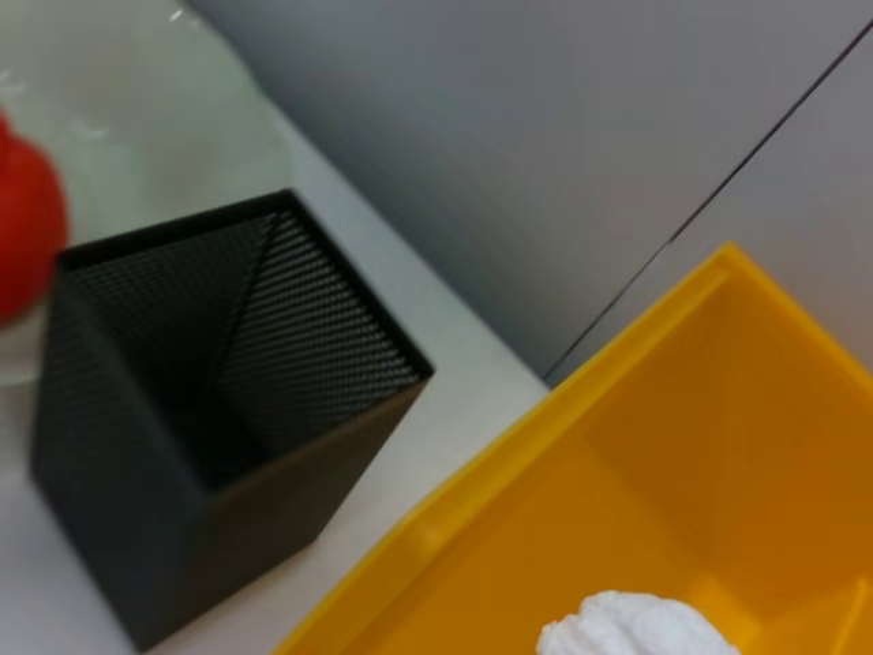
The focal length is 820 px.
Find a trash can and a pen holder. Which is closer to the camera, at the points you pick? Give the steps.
Trash can: at (655, 519), depth ≈ 36.9 cm
Pen holder: at (206, 437), depth ≈ 30.0 cm
Comparison: 30.0 < 36.9
Closer: pen holder
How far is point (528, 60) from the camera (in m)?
0.371
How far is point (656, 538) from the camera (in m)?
0.364
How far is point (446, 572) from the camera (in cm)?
30.9
